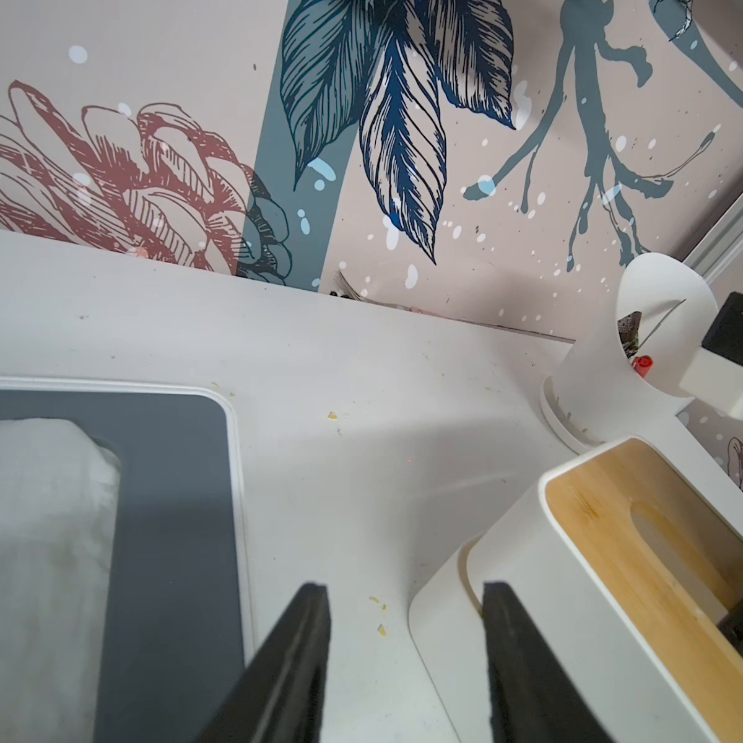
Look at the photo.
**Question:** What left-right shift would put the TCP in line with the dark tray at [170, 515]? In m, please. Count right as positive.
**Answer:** -0.128

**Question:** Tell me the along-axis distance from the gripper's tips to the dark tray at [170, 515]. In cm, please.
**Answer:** 10.3

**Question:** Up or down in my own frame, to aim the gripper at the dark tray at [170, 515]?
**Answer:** down

